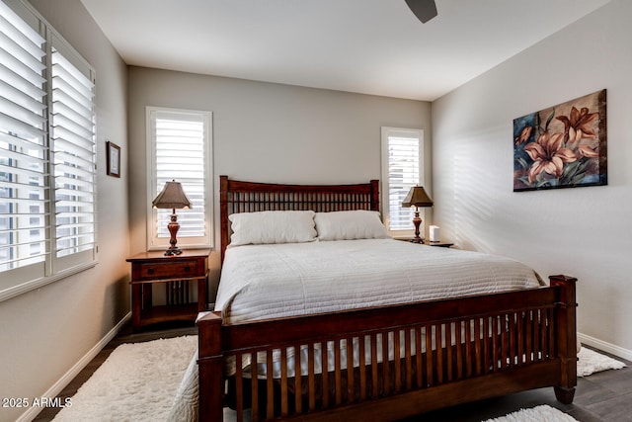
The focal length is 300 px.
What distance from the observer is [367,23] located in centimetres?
252

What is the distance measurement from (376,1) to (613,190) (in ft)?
7.57

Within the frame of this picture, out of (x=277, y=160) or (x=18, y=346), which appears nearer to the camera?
(x=18, y=346)

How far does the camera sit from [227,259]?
7.76 ft

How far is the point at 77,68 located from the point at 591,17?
13.1 feet

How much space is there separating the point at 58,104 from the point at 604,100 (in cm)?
391

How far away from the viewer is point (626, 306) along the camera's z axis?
221 cm

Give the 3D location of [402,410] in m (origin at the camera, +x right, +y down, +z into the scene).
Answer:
(0.41, 0.96, 1.42)

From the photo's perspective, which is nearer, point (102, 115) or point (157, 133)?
point (102, 115)

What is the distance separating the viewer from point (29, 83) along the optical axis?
1.57 m

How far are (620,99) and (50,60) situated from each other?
391 centimetres

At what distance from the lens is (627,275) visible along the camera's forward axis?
2197 mm

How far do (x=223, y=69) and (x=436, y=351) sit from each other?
337 centimetres

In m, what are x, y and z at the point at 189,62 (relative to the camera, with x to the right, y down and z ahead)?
(-1.36, -1.58, 3.17)

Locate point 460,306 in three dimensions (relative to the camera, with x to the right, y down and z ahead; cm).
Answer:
(75, 50, 153)

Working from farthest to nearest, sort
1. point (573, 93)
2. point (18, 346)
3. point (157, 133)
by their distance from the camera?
point (157, 133) > point (573, 93) > point (18, 346)

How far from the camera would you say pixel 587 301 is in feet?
8.15

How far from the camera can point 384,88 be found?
3.89 metres

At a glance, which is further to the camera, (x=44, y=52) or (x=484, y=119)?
(x=484, y=119)

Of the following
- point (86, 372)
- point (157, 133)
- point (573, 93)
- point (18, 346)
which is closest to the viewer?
point (18, 346)

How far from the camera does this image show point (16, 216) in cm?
144

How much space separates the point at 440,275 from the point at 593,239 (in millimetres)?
1747

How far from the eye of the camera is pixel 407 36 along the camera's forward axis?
8.89ft
